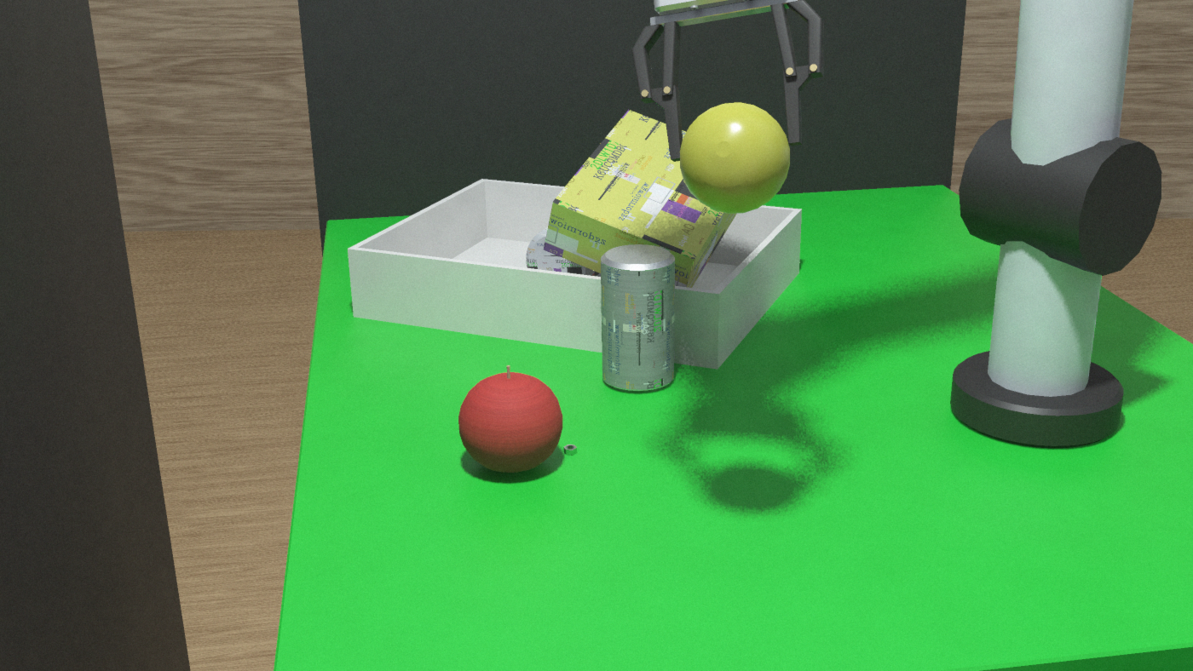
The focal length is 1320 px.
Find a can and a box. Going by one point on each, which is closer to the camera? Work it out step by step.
Can: pixel (637, 318), depth ≈ 115.8 cm
Box: pixel (634, 203), depth ≈ 127.5 cm
Depths: 115.8 < 127.5
Closer: can
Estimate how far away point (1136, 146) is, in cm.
100.5
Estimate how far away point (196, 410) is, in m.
3.328
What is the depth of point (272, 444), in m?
3.143
